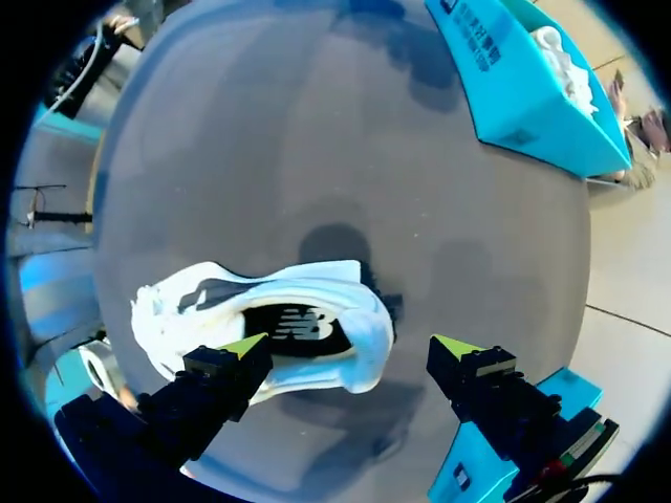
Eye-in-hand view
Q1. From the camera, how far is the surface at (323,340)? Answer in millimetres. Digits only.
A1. 175

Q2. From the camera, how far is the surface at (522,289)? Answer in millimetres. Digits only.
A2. 234

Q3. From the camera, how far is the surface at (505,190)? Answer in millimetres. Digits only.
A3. 219

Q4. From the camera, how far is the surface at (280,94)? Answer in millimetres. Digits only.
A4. 194

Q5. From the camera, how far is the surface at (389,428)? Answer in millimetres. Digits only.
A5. 240

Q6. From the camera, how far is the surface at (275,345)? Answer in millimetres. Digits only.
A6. 176

